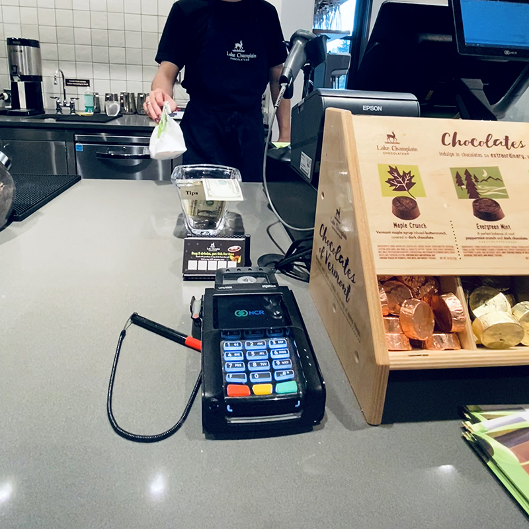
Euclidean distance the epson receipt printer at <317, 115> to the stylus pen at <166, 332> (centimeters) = 29
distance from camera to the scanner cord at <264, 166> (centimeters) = 99
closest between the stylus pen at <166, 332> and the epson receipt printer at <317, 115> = stylus pen
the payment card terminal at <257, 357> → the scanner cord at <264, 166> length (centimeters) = 47
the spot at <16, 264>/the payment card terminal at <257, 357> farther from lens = spot at <16, 264>
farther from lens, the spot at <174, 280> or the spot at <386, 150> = spot at <174, 280>
